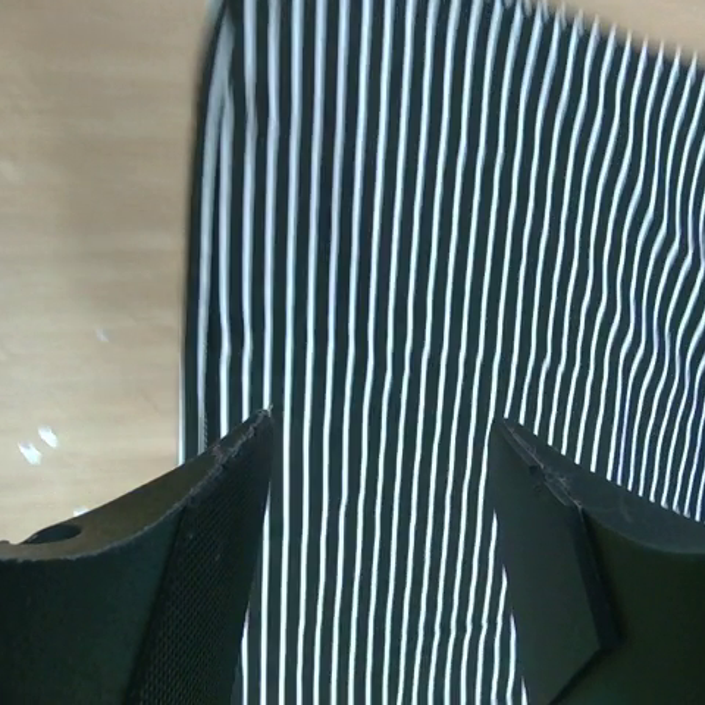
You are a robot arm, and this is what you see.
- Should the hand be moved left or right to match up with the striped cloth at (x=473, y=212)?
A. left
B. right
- B
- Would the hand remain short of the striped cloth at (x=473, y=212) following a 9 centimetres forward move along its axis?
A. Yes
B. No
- A
